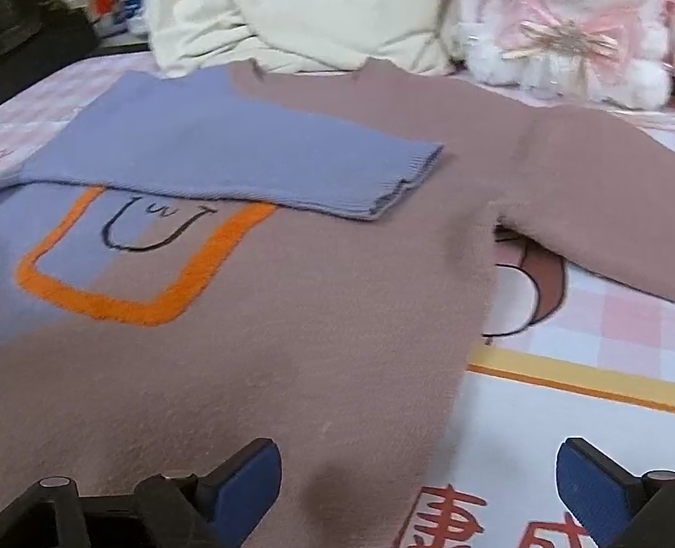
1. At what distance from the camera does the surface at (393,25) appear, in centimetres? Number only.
43.2
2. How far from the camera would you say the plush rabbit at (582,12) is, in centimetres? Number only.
32.4
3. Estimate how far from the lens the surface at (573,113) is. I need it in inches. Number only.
12.4
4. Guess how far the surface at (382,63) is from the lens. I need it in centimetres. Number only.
40.3
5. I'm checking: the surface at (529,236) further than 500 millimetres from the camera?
no
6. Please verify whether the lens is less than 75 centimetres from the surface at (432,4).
yes
